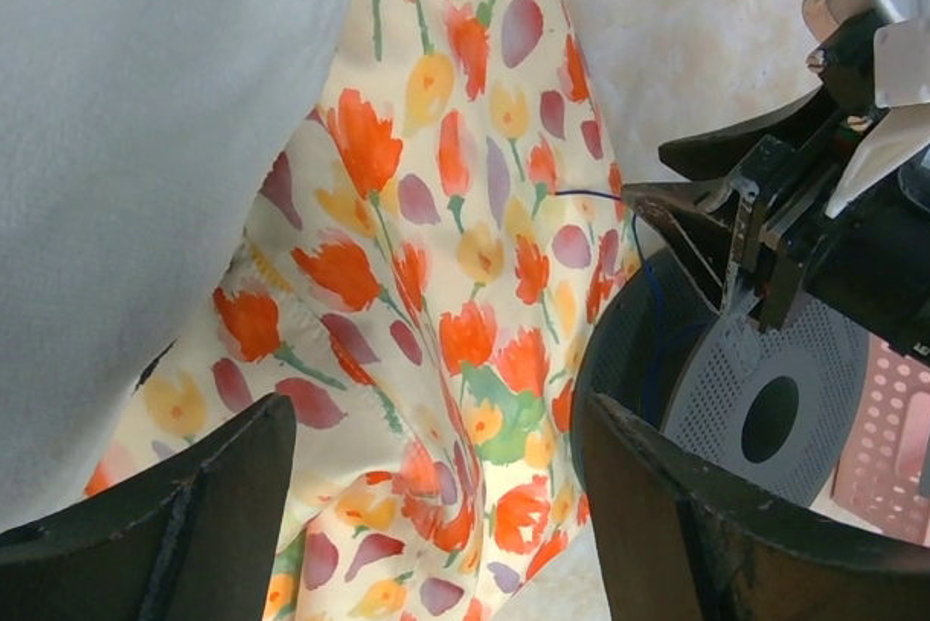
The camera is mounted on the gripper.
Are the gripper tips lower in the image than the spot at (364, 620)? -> no
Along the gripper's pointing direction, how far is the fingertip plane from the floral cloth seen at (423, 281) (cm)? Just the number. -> 12.5
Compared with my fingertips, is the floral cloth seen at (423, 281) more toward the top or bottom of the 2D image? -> top
